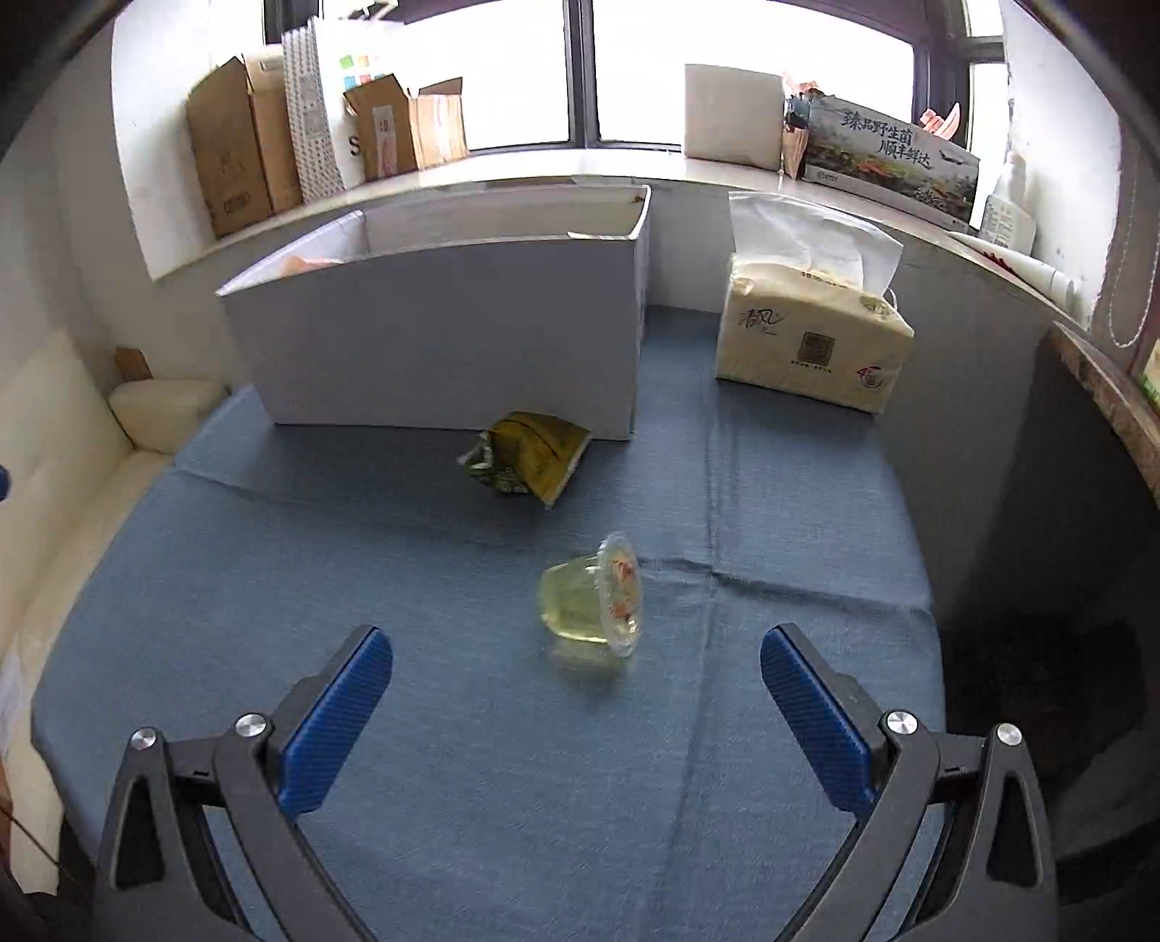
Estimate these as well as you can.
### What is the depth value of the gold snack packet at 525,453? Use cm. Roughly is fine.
Approx. 21 centimeters.

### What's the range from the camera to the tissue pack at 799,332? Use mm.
Approx. 253 millimeters.

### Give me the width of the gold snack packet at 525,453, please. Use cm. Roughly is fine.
Approx. 5 centimeters.

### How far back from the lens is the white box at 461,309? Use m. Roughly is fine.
Approx. 0.21 meters.

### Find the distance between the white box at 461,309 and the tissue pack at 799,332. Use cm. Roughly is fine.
Approx. 21 centimeters.

